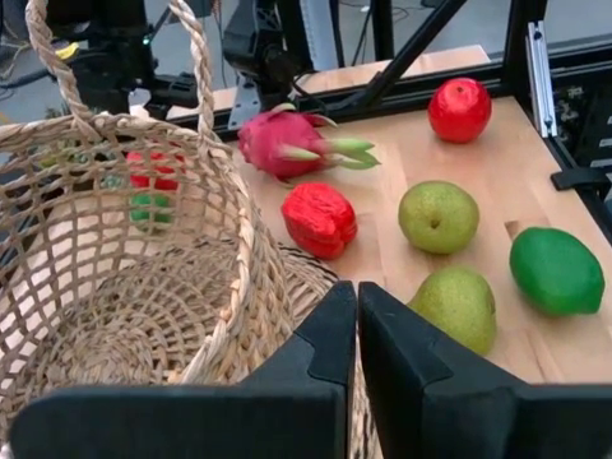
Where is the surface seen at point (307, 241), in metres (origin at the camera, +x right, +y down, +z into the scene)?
(0.002, 0.013, 0.456)

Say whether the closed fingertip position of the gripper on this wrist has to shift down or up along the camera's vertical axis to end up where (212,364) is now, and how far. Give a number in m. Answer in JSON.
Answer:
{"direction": "down", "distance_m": 0.046}

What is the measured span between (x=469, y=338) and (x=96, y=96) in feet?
1.460

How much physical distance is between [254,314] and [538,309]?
0.287 metres

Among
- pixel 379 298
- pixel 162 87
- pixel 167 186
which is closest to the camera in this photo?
pixel 379 298

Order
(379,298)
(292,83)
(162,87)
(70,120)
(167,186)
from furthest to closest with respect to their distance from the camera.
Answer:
1. (292,83)
2. (162,87)
3. (167,186)
4. (70,120)
5. (379,298)

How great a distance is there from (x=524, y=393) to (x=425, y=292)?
32.4 centimetres

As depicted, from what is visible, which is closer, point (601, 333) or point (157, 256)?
point (601, 333)

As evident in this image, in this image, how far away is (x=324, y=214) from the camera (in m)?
0.441

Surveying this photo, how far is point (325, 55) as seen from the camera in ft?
5.402

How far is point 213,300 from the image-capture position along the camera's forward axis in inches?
17.47

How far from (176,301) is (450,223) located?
30.3 cm

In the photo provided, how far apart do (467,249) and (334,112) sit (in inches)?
12.38

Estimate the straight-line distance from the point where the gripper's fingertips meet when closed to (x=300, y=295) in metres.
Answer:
0.333

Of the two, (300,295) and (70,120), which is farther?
(300,295)

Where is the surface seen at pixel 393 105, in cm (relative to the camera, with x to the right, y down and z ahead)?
(13.5, -19.2, 63.5)

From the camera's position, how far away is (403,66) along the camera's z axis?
599 mm

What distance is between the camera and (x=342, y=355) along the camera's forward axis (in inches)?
2.66

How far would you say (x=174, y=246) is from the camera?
1.658 ft

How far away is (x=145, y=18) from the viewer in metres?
0.453

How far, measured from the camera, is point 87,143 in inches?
14.13

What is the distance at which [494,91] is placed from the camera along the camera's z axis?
613 millimetres

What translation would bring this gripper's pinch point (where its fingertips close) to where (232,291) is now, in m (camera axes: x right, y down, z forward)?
(-0.052, 0.013, 0.111)

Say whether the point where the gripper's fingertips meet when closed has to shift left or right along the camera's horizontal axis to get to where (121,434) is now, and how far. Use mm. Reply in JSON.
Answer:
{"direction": "left", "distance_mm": 29}

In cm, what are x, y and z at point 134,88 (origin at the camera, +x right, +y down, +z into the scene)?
(-18.9, -15.5, 45.9)

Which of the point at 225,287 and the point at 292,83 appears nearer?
the point at 225,287

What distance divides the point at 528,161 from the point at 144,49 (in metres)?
0.478
